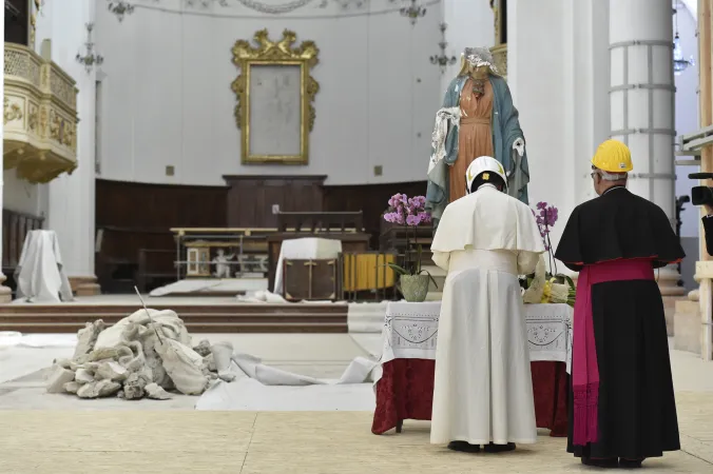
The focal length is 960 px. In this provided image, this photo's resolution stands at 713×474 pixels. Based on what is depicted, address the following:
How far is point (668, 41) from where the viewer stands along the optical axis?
12312 millimetres

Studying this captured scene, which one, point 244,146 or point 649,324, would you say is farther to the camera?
point 244,146

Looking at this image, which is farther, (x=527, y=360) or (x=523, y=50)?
(x=523, y=50)

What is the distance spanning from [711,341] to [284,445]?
6.23 m

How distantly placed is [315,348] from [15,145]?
8.40 metres

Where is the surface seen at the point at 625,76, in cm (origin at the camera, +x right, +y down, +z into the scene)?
(345, -206, 1230)

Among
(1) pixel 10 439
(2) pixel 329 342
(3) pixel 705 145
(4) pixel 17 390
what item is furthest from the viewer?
(2) pixel 329 342

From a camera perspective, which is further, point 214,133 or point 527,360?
point 214,133

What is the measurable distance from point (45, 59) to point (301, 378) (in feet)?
40.4

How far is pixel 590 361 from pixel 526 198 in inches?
92.1

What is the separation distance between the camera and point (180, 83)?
2534 centimetres

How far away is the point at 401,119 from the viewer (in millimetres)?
25000

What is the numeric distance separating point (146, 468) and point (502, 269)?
2.12m

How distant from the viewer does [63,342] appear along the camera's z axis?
1270 centimetres

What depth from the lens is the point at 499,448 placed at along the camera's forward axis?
5.16 m

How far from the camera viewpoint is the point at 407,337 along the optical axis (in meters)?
5.78

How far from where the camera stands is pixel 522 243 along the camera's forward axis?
16.9ft

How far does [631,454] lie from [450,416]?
0.97m

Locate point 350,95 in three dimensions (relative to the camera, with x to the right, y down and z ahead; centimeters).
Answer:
(-15, -377, 2555)

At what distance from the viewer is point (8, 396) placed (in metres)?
7.60

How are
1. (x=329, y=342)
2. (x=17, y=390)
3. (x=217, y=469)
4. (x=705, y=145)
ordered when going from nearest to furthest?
(x=217, y=469)
(x=17, y=390)
(x=705, y=145)
(x=329, y=342)

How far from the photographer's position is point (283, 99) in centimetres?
2573

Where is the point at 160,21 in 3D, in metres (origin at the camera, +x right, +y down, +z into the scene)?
(-5.12, -5.65, 25.14)
